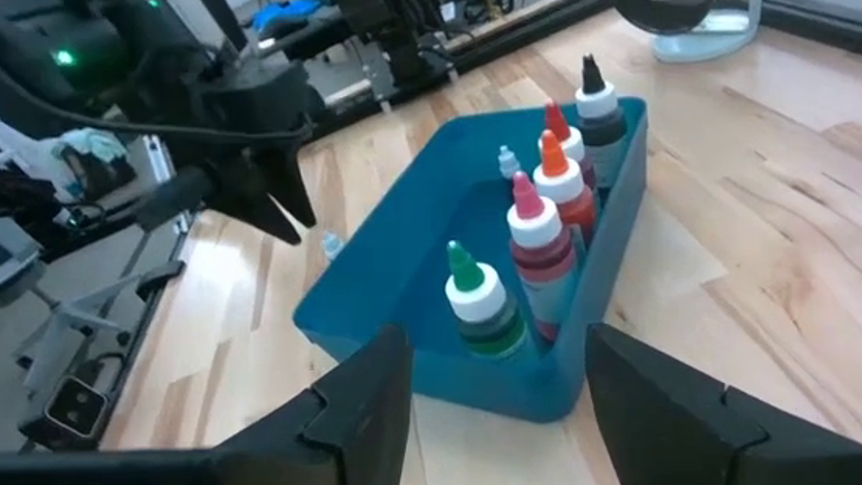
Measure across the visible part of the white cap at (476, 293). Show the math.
Actual size ≈ 2.7 cm
Endpoints: (451, 306), (499, 282)
Size in the image = √((499 − 451)² + (306 − 282)²) = 54 px
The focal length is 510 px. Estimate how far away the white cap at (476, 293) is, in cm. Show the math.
Distance from the camera = focal length × actual size ÷ size in the image = 510 × 2.7 ÷ 54 = 25.5 cm
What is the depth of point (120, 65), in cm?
31.5
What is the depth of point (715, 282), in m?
0.319
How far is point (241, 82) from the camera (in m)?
0.344
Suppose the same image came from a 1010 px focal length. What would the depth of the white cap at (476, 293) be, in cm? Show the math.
Distance from the camera = focal length × actual size ÷ size in the image = 1010 × 2.7 ÷ 54 = 50.5 cm
